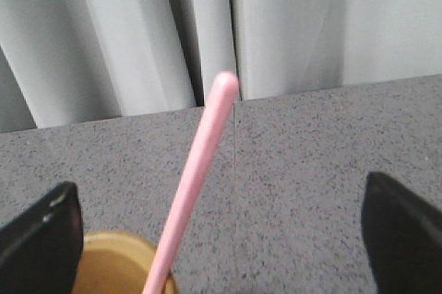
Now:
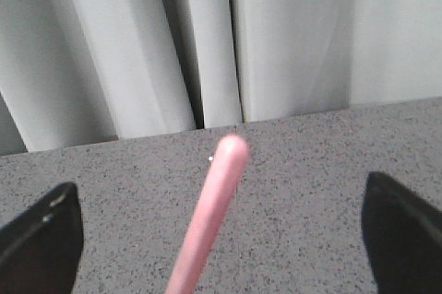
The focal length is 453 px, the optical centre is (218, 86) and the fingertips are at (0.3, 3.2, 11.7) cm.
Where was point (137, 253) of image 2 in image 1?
[141, 216]
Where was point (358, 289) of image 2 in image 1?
[343, 244]
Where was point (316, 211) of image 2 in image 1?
[306, 177]
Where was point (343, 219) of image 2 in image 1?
[332, 184]
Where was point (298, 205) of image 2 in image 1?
[291, 172]
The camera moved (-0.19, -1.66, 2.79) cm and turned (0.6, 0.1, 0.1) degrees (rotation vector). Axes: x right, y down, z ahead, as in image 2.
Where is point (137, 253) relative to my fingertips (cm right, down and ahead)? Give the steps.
Same point in image 1: (141, 216)
Lens distortion: small
Corrected for the turn = (141, 216) rotated by (-0.6, -0.1, -0.1) degrees = (140, 221)
Shift in y = 221 − 253 = -32 px
Pixels from centre = 221 − 86 = 135 px
Depth = (focal length × move down − pixels from centre × move ahead) ÷ shift = (453 × (-1.66) − 135 × 2.79) ÷ (-32) = (-751.98 − 376.65) ÷ (-32) = -1128.63 ÷ (-32) = 35.3 cm
Right of the camera = (x − centre x) × depth ÷ focal length = (137 − 218) × 35.3 ÷ 453 = -6.3 cm
Down from the camera = (y − centre y) × depth ÷ focal length = (253 − 86) × 35.3 ÷ 453 = 13.0 cm
From the fingertips = (right, down, depth) − fingertips = (-6.3, 13.0, 35.3) − (0.3, 3.2, 11.7) = (-6.6, 9.8, 23.6) cm
Would the fingertips close on that exact spot? no
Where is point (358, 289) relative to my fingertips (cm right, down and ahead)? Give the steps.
Same point in image 1: (343, 244)
Lens distortion: small
Corrected for the turn = (343, 244) rotated by (-0.6, -0.1, -0.1) degrees = (343, 249)
Shift in y = 249 − 289 = -40 px
Pixels from centre = 249 − 86 = 163 px
Depth = (focal length × move down − pixels from centre × move ahead) ÷ shift = (453 × (-1.66) − 163 × 2.79) ÷ (-40) = (-751.98 − 454.77) ÷ (-40) = -1206.75 ÷ (-40) = 30.2 cm
Right of the camera ≈ 9.2 cm
Down from the camera ≈ 13.4 cm
From the fingertips = (right, down, depth) − fingertips = (9.2, 13.4, 30.2) − (0.3, 3.2, 11.7) = (8.9, 10.2, 18.5) cm
Would the fingertips close on that exact spot? no
